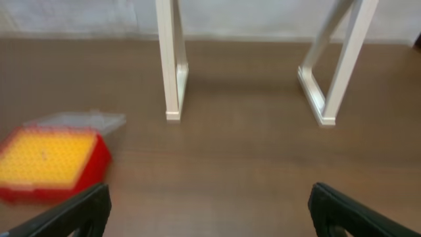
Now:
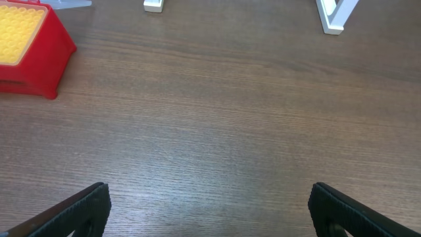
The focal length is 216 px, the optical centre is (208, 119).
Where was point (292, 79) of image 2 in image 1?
[296, 173]
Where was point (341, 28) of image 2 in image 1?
[333, 118]
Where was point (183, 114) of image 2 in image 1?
[201, 216]
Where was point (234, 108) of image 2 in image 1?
[247, 207]
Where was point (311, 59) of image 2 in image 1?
[311, 152]
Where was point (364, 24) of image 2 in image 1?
[353, 114]
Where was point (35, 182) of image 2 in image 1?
out of view
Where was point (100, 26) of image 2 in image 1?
[132, 139]
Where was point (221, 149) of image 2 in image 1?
out of view
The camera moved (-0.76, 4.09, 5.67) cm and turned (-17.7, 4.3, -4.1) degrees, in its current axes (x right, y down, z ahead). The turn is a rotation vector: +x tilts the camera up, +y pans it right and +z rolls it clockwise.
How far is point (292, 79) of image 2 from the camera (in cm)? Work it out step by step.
Same point in image 1: (296, 173)
Lens distortion: small
With the camera's turn undone = (296, 173) rotated by (17.7, -4.3, 4.1) degrees = (274, 110)
Disparity in y = 110 − 79 = 31 px
Pixels from centre = 110 − 119 = -9 px
Depth = (focal length × move down − pixels from centre × move ahead) / disparity = (216 × 4.09 − (-9) × 5.67) / 31 = (883.44 − (-51.03)) / 31 = 934.47 / 31 = 30.1 cm
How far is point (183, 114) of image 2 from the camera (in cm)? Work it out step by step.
Same point in image 1: (201, 216)
Lens distortion: small
With the camera's turn undone = (201, 216) rotated by (17.7, -4.3, 4.1) degrees = (182, 143)
Disparity in y = 143 − 114 = 29 px
Pixels from centre = 143 − 119 = 24 px
Depth = (focal length × move down − pixels from centre × move ahead) / disparity = (216 × 4.09 − 24 × 5.67) / 29 = (883.44 − 136.08) / 29 = 747.36 / 29 = 25.8 cm
